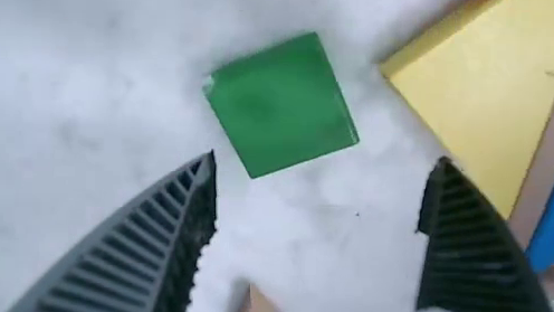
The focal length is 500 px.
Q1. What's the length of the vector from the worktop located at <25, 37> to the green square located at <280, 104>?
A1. 74 millimeters.

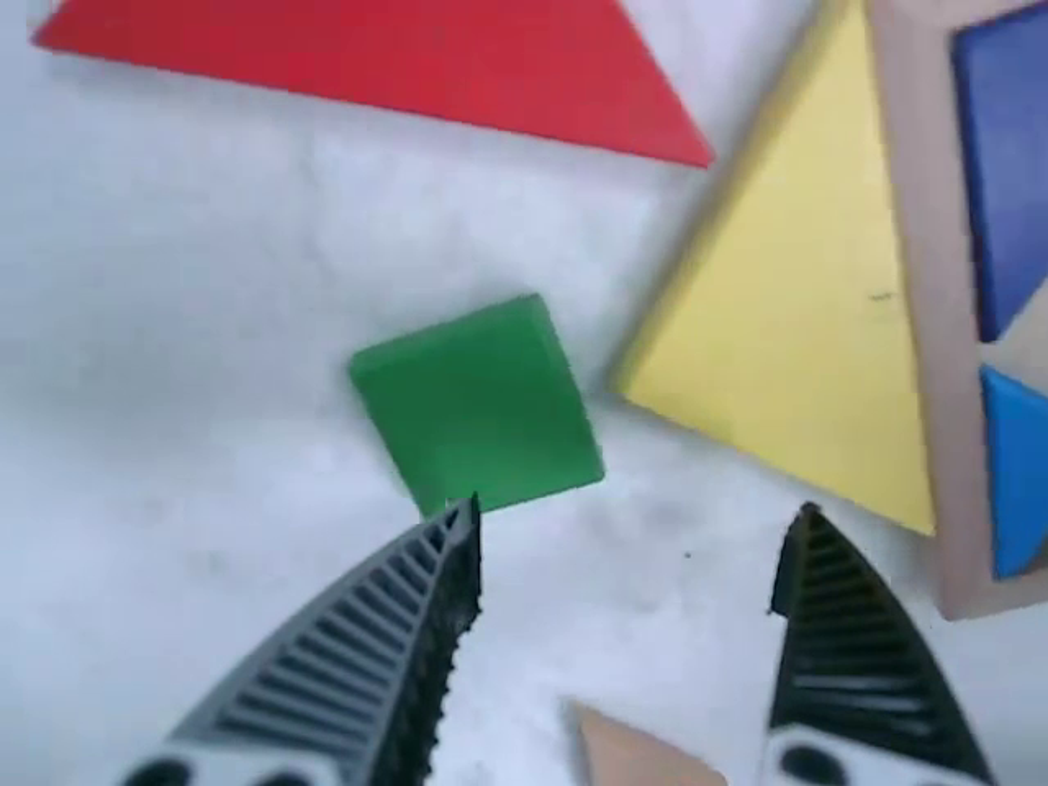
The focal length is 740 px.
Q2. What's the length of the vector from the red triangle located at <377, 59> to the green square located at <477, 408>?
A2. 56 millimeters.

